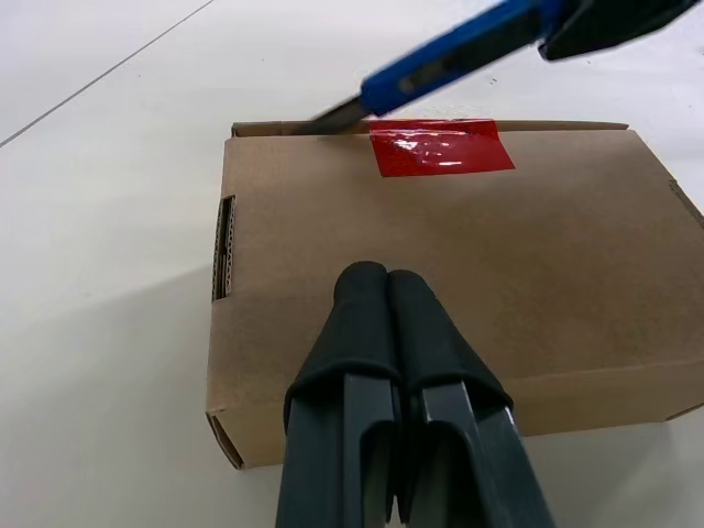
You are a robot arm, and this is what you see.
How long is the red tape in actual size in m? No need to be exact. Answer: 0.04
